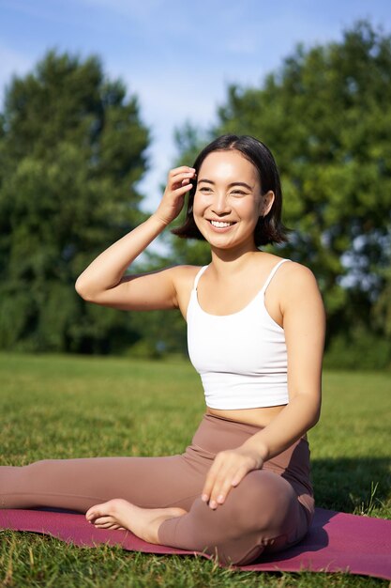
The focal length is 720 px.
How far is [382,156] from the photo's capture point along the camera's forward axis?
27.0 m

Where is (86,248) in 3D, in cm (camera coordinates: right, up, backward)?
(-511, 214, -3388)

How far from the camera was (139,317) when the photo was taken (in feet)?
101

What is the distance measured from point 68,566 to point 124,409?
634cm

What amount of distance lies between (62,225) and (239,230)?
3030cm

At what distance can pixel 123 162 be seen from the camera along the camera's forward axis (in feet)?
132

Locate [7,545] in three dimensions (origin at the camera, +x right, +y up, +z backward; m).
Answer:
(-0.70, -0.94, -2.69)

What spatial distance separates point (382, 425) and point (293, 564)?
6017mm

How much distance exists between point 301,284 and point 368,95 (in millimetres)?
27241

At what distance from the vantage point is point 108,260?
10.3ft

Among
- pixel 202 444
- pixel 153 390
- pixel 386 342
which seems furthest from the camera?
pixel 386 342

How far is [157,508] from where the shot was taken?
2.87 m

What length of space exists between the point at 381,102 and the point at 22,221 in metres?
15.6

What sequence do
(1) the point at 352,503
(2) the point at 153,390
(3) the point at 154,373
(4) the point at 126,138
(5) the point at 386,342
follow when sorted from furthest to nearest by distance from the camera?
(4) the point at 126,138 → (5) the point at 386,342 → (3) the point at 154,373 → (2) the point at 153,390 → (1) the point at 352,503

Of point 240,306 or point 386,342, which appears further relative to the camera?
point 386,342

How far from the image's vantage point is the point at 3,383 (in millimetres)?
11539

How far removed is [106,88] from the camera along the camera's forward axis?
41.9 m

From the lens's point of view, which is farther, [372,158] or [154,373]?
[372,158]

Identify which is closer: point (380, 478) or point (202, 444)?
point (202, 444)

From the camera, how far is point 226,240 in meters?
2.95

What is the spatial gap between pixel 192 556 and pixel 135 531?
0.93 ft

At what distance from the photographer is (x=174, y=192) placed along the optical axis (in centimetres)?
305

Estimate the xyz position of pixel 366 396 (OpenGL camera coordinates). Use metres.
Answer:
(3.05, -1.83, -12.88)
